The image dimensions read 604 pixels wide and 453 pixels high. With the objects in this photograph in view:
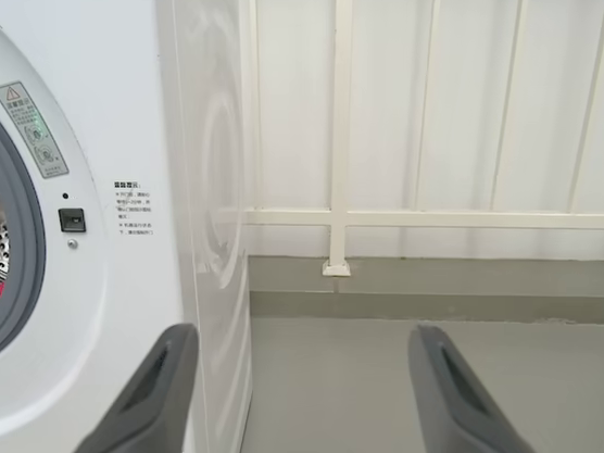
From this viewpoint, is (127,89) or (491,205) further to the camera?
(491,205)

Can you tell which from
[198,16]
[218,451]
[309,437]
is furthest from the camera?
[309,437]

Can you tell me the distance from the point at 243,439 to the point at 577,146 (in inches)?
45.39

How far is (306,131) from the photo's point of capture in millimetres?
1463

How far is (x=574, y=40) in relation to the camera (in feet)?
4.598

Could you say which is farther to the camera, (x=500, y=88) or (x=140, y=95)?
(x=500, y=88)

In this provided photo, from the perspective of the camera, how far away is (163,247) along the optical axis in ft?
1.541

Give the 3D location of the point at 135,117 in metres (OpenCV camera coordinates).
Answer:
(-0.136, -0.087, 0.441)

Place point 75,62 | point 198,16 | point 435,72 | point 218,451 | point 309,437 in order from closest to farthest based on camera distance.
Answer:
point 75,62
point 198,16
point 218,451
point 309,437
point 435,72

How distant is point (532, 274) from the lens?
4.850 feet

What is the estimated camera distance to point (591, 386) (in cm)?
107.6

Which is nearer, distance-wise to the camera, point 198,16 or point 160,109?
point 160,109

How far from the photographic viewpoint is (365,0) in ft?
4.627

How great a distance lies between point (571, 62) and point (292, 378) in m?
1.057

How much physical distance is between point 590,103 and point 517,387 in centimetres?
70.2

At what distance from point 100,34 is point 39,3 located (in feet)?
0.165

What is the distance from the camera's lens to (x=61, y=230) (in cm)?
48.7

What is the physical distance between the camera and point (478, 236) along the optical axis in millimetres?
1590

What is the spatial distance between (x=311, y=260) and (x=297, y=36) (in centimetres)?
59.5

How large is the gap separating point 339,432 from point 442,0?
42.29 inches

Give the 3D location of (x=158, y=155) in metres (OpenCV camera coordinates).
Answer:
(-0.120, -0.057, 0.449)

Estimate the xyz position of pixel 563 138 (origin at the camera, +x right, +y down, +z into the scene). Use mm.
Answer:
(681, -226, 1455)

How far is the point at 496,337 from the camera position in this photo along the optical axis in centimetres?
127.5
